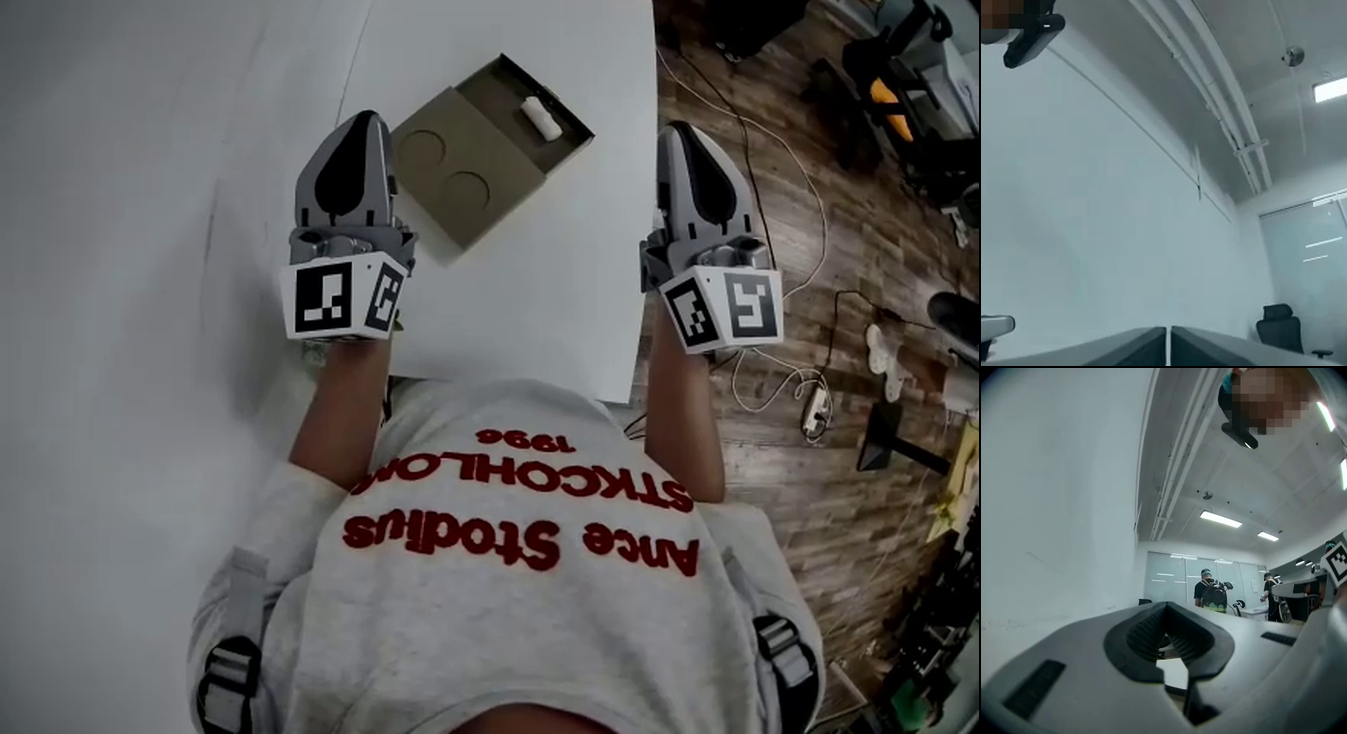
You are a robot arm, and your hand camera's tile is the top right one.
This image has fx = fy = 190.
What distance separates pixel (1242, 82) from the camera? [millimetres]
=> 2184 mm
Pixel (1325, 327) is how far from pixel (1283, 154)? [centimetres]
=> 226.1 cm
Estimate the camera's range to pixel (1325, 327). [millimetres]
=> 1179 mm
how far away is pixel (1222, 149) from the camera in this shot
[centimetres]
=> 279.9 cm
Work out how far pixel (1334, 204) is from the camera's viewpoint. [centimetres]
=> 179.9 cm
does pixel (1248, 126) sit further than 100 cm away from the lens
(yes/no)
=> yes
